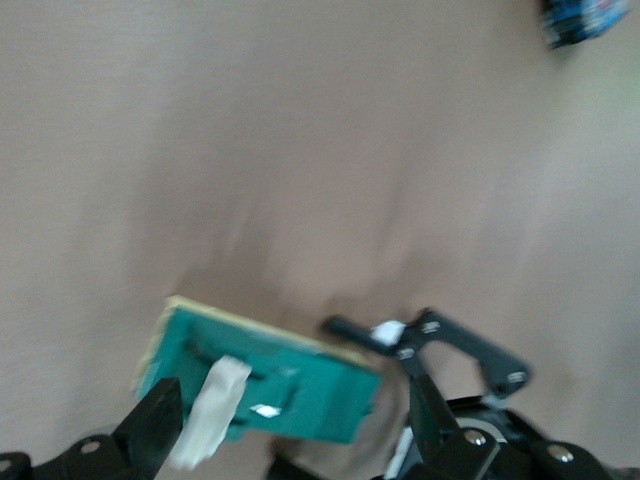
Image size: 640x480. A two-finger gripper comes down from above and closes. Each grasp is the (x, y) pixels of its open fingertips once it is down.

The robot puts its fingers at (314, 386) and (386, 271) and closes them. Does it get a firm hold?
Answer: No

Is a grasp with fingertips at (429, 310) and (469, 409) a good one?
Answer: No

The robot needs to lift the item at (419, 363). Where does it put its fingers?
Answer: [[416, 414], [476, 310]]

